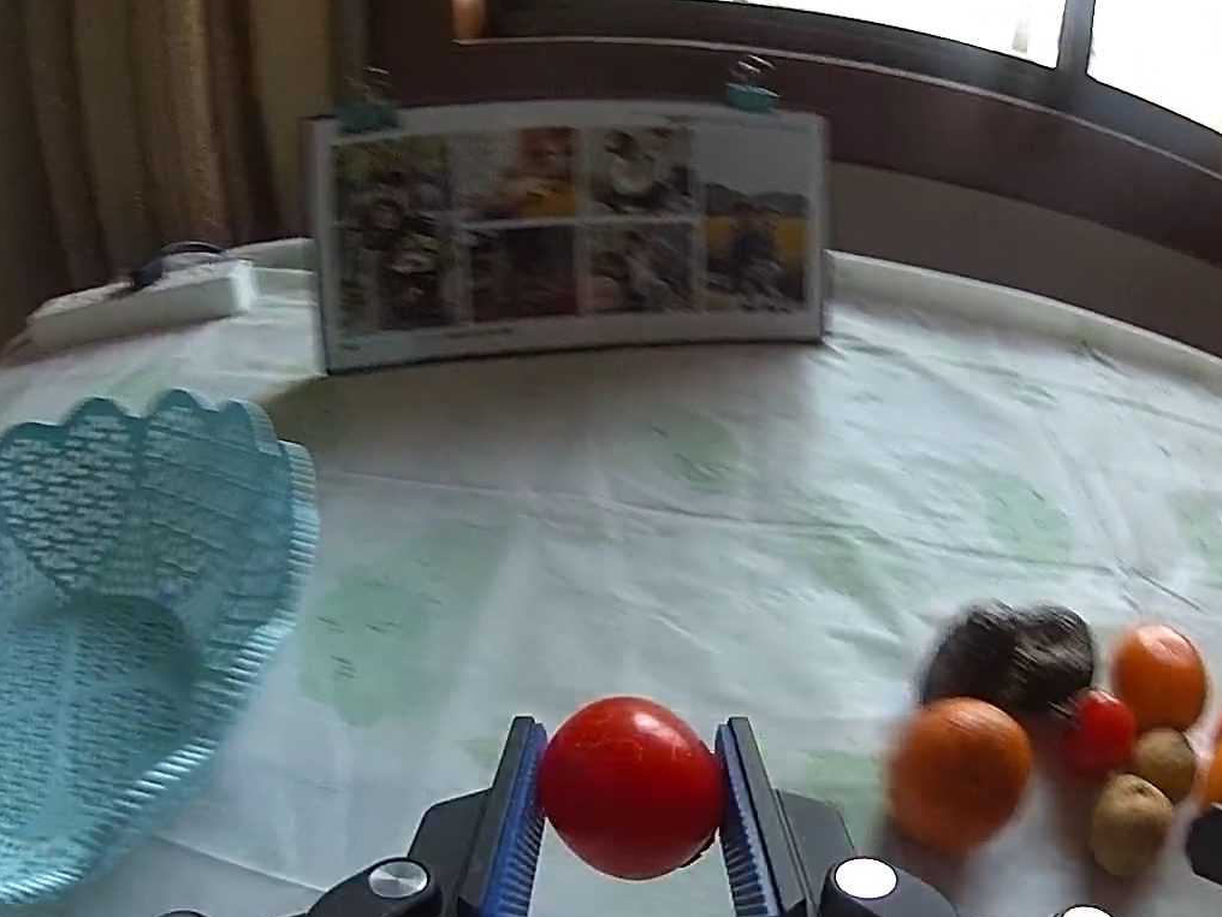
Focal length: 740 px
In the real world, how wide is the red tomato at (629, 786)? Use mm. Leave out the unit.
26
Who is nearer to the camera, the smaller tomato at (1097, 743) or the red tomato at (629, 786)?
red tomato
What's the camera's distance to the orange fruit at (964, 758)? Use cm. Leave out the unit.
16.4
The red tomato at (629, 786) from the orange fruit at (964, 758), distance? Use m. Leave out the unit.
0.103
